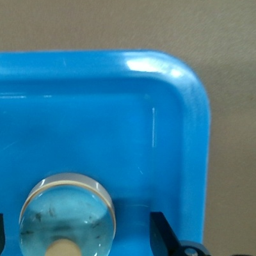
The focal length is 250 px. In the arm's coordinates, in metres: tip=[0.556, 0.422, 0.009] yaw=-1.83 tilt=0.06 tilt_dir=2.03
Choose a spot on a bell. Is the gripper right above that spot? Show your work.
Bell: at (68, 226)
Spot straight below the gripper: (76, 217)
Offset right in the picture ≈ -0.002 m
Offset up in the picture ≈ 0.010 m (measured parallel to the ground, though from here the point appears below the landing spot)
Picture right, in the arm's axes = (cos(yaw), sin(yaw)) = (cos(-1.83), sin(-1.83)) = (-0.256, -0.967)
Picture up, in the arm's axes = (-sin(yaw), cos(yaw)) = (0.967, -0.256)
Move = offset right * picture right + offset up * picture up = -0.002 * (-0.256, -0.967) + 0.010 * (0.967, -0.256) = (0.010, -0.001) m
New position = tip + move = (0.556, 0.422) + (0.010, -0.001) = (0.566, 0.421) m
Distance to move = sqrt(0.010^2 + (-0.001)^2) = 0.010 m
Lined up (within 0.02 m)? 0.010 < 0.02, so yes
